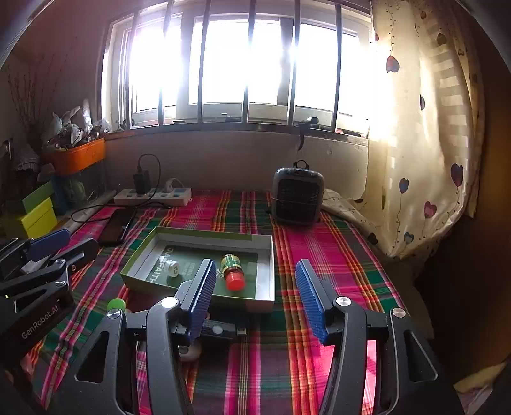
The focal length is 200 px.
Input: What gripper opening do I need for the red-cap bottle at [232, 274]? Give it in cm. Reply in plain English.
Output: Something like 3 cm.
Input: depth from camera for the red-cap bottle at [232, 274]
Give it in cm. Reply in plain English.
Output: I'd estimate 29 cm.
